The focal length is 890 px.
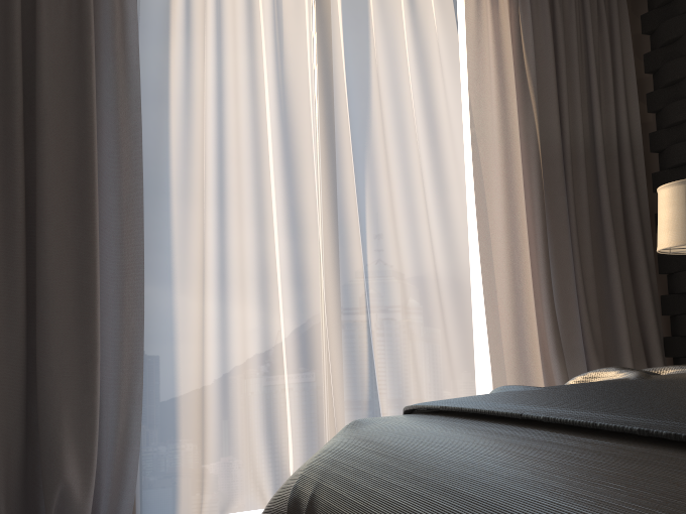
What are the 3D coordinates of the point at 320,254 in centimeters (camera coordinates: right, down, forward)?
(-9, -1, 355)

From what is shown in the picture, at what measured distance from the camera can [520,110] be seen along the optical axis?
404 centimetres

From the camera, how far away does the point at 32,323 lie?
3110 millimetres

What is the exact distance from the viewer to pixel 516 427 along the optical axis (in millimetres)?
1366

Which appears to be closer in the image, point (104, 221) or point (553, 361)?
point (104, 221)

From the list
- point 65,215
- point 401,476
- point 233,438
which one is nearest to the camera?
point 401,476

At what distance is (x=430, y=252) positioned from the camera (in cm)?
378

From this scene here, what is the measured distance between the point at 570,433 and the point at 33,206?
2418mm

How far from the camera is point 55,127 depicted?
3127mm

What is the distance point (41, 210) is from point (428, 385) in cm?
167

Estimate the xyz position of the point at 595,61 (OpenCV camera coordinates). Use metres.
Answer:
(1.23, -0.95, 4.22)

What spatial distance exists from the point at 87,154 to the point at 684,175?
8.54 feet

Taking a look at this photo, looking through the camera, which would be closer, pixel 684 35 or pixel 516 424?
pixel 516 424

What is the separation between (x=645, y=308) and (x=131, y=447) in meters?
2.40

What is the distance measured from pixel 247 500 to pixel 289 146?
1371mm

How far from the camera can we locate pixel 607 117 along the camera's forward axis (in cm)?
427

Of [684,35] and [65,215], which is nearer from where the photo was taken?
[65,215]

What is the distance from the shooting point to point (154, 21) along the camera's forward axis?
340 cm

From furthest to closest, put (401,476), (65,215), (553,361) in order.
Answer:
(553,361), (65,215), (401,476)

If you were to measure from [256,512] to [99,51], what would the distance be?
5.87ft

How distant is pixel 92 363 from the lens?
3021 millimetres

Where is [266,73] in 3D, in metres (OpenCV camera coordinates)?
(-0.29, -0.73, 3.54)

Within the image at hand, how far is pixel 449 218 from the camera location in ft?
12.7
